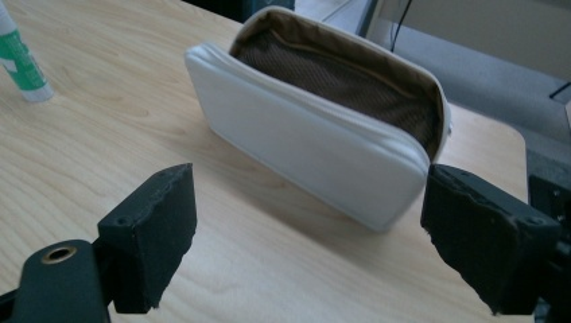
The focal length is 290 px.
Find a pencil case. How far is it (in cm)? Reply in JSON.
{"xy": [318, 102], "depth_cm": 18.3}
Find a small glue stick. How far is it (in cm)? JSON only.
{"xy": [16, 58], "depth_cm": 27.1}
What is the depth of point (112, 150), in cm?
27.5
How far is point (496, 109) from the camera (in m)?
1.599
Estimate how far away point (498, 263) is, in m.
0.066
